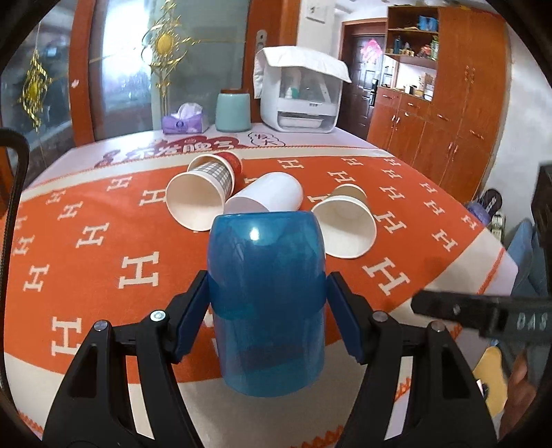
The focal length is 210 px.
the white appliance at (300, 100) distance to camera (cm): 58.2
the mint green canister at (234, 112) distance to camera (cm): 56.8
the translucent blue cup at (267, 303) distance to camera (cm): 8.6
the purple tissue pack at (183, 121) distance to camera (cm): 55.3
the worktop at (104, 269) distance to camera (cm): 17.4
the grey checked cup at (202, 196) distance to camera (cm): 23.2
